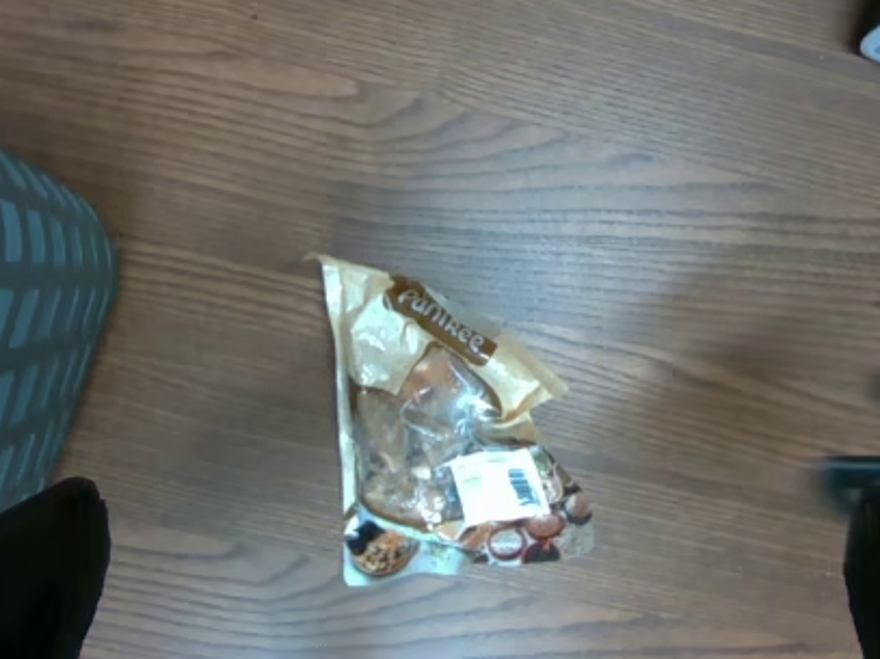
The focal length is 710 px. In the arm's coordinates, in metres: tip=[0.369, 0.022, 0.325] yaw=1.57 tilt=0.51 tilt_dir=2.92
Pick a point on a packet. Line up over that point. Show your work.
Packet: at (461, 498)
Where the gripper would land: (400, 349)
Gap right in the picture ≈ 0.039 m
Gap up in the picture ≈ -0.091 m
Picture right, in the arm's axes = (cos(yaw), sin(yaw)) = (cos(1.57), sin(1.57)) = (0.001, 1.000)
Picture up, in the arm's axes = (-sin(yaw), cos(yaw)) = (-1.000, 0.001)
Move = gap right × picture right + gap up × picture up = 0.039 × (0.001, 1.000) + (-0.091) × (-1.000, 0.001) = (0.091, 0.039) m
Target = tip + move = (0.369, 0.022) + (0.091, 0.039) = (0.460, 0.061) m
Distance to move = √(0.091² + 0.039²) = 0.099 m
Lined up already (within 0.02 m)? 0.099 ≥ 0.02, so no
